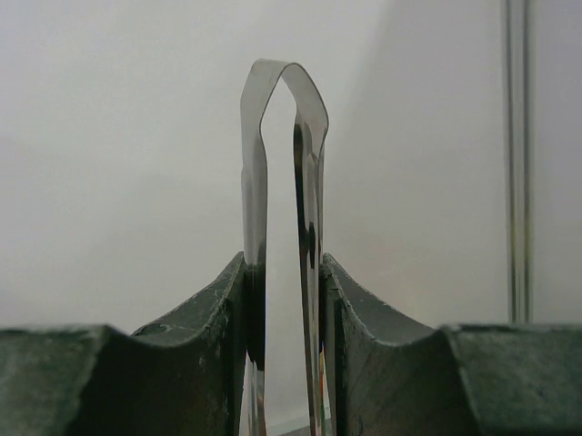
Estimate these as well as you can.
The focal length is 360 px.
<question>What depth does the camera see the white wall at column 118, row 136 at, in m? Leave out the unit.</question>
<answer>0.475</answer>
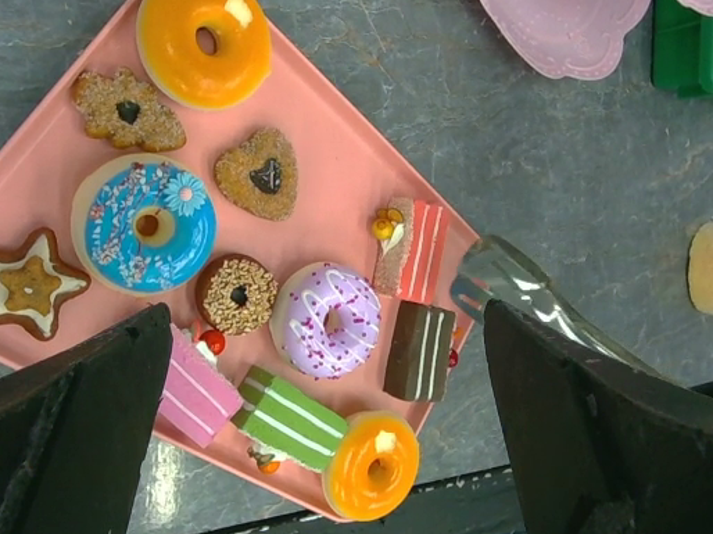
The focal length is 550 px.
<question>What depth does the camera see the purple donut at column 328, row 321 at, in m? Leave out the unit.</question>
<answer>0.329</answer>
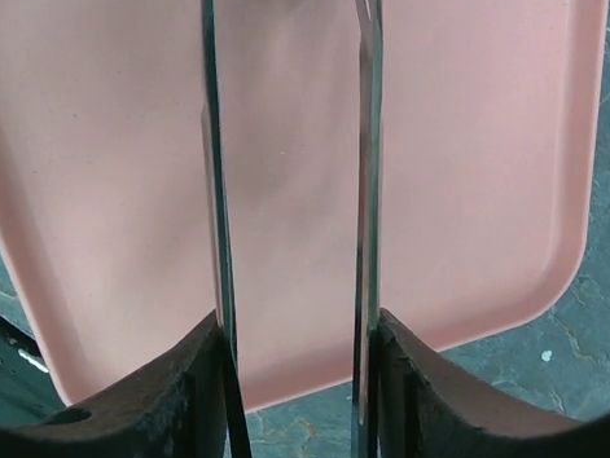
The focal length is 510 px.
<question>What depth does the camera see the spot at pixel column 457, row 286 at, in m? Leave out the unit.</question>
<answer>0.222</answer>
